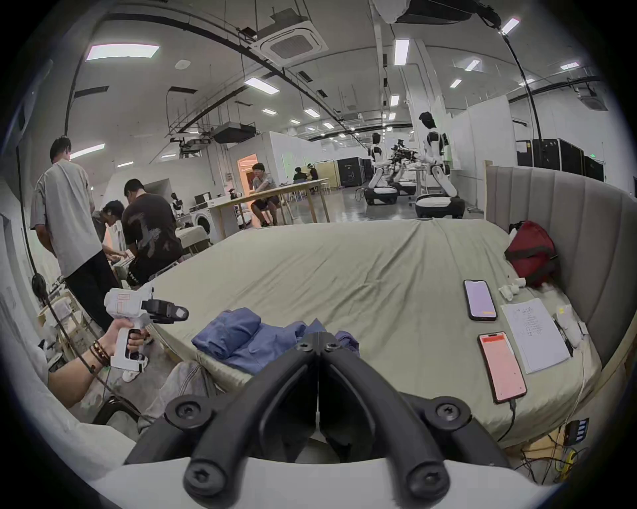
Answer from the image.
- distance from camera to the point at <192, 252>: 82.7 in
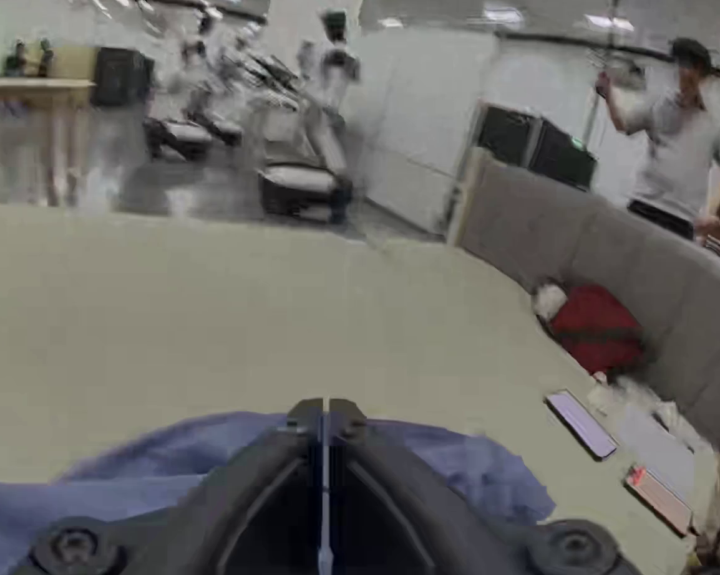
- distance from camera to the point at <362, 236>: 43.7 in
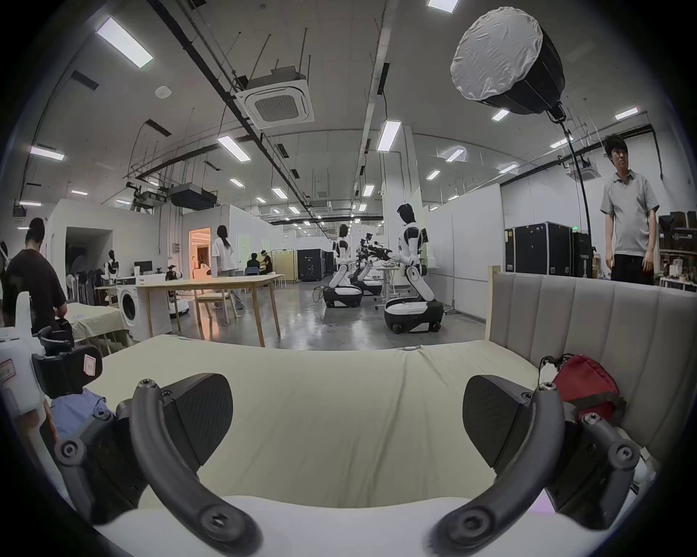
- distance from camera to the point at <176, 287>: 63.3 in
